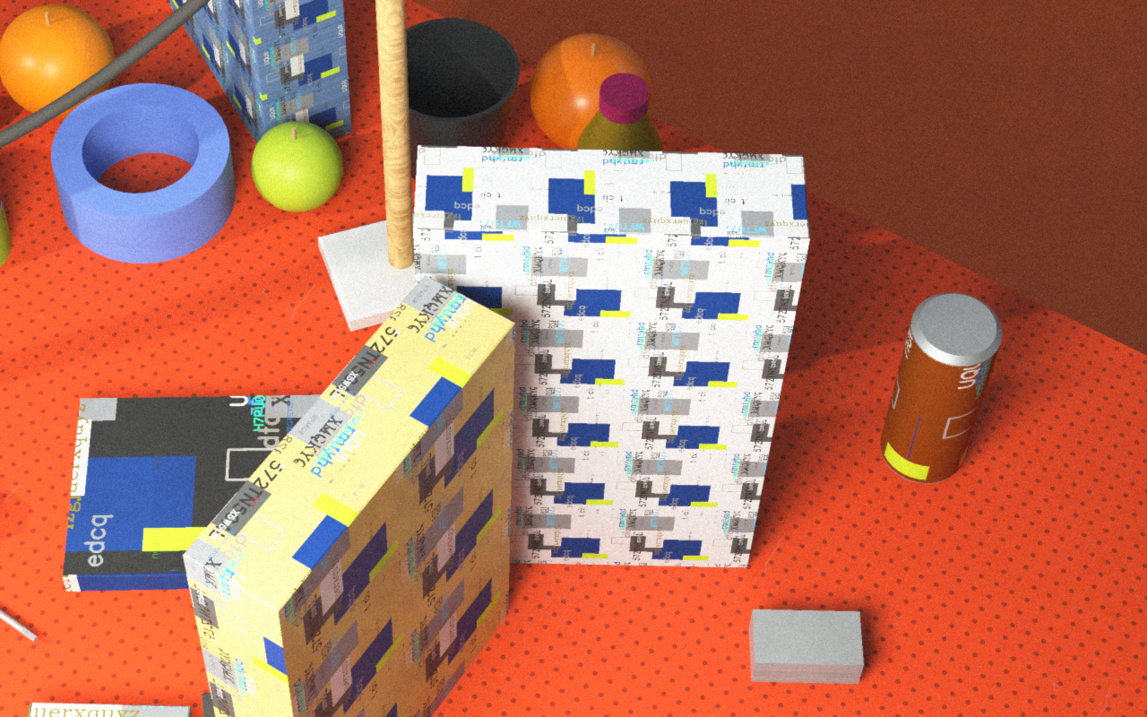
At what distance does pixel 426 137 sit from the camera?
4.856 feet

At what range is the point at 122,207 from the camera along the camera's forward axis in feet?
4.79

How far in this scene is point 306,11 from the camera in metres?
1.45

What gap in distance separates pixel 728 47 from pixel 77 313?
1472 mm

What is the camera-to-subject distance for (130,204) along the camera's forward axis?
1460 millimetres

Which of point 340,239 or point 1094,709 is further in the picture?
point 340,239

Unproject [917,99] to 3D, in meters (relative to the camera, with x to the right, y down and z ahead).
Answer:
(0.417, -0.315, 2.763)

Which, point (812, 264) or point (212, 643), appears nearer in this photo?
point (212, 643)

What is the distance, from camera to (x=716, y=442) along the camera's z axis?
1.26 meters

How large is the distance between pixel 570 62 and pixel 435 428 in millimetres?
488

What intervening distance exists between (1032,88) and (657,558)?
1570mm

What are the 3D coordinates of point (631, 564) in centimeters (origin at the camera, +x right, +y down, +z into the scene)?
(3.5, 12.4, 137.1)

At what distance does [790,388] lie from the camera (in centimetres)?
145.3

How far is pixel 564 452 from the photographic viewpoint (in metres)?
1.27

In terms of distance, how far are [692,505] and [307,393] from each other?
0.27 m

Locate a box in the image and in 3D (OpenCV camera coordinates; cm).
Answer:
(370,529), at (-9.5, 8.0, 107.1)

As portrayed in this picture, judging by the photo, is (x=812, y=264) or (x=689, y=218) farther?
(x=812, y=264)

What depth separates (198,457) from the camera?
4.548 ft
